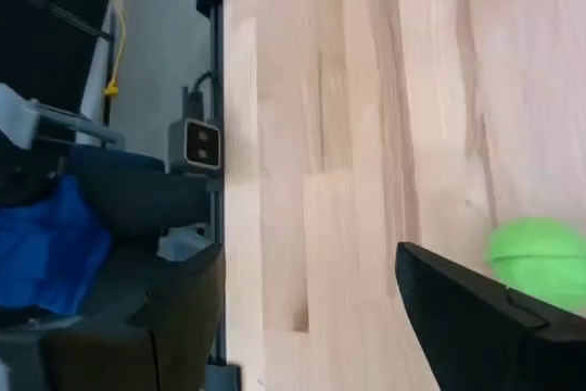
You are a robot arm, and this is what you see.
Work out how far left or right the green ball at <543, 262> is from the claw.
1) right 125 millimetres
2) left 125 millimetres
1
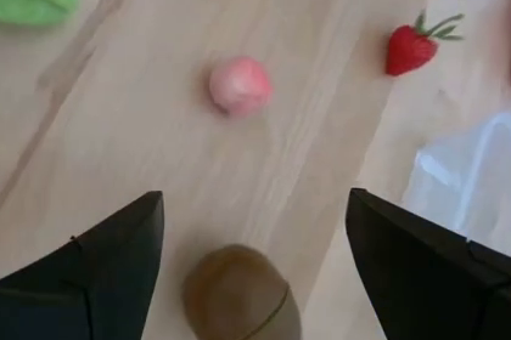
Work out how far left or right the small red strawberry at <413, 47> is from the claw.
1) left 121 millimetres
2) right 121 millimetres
2
